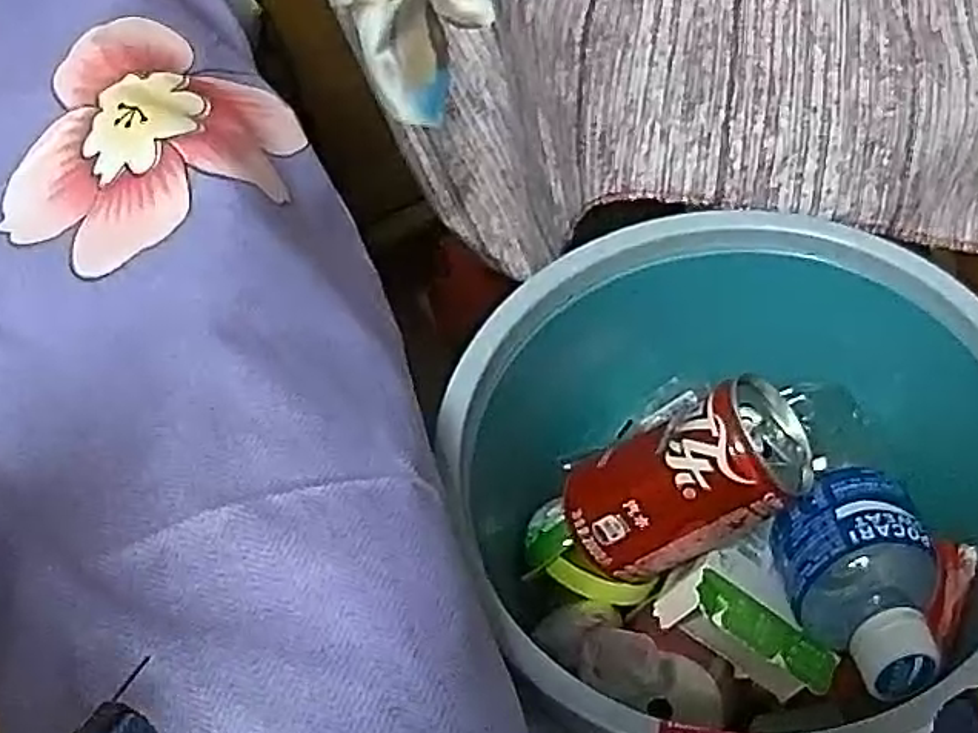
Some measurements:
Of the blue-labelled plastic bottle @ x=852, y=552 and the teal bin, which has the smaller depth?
the blue-labelled plastic bottle
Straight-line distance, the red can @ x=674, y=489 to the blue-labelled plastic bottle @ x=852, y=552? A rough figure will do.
72 mm
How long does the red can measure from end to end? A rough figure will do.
102 mm
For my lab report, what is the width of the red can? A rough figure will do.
52 mm
